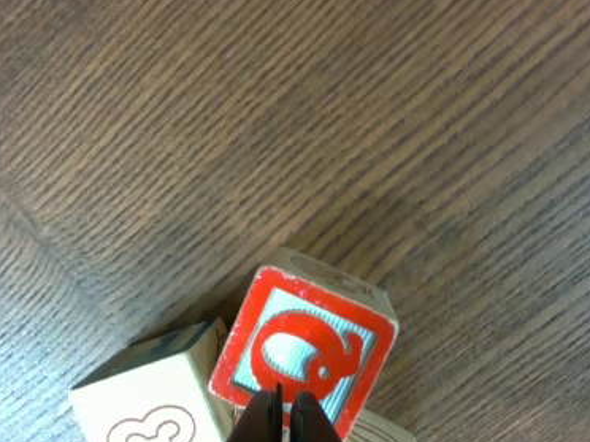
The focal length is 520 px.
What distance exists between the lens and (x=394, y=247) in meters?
0.128

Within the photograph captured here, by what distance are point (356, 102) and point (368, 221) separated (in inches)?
1.15

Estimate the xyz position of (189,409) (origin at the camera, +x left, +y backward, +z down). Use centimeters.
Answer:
(2.2, -10.4, 3.9)

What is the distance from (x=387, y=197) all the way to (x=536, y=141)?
3.7cm

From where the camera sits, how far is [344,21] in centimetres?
12.5

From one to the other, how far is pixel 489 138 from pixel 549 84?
1.8 cm

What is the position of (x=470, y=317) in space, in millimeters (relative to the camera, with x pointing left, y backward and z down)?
(-44, -128, 24)

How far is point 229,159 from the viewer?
130 millimetres

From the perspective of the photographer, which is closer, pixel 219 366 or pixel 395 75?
pixel 219 366

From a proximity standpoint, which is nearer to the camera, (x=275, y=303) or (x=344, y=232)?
(x=275, y=303)

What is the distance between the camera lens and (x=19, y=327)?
13.8 cm

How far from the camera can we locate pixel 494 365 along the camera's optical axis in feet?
0.422

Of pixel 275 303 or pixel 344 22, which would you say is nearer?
pixel 275 303

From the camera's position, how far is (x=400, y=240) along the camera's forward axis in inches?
5.04

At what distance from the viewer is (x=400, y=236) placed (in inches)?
5.03

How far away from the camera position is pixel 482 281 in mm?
127

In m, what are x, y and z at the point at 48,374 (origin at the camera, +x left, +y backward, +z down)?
(0.068, -0.138, 0.042)

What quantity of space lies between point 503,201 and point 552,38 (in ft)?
0.130

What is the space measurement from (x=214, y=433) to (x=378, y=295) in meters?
0.046

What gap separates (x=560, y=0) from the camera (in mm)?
121

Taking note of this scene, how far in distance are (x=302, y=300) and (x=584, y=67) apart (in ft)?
0.287
